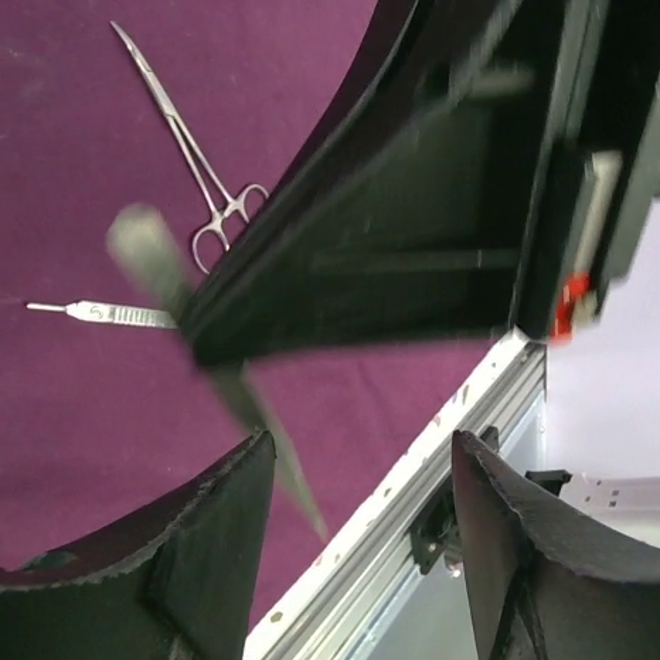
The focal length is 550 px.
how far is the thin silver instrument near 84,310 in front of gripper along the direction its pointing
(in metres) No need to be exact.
0.10 m
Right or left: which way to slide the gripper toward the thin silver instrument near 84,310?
Left
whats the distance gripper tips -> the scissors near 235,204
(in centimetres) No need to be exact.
21 cm
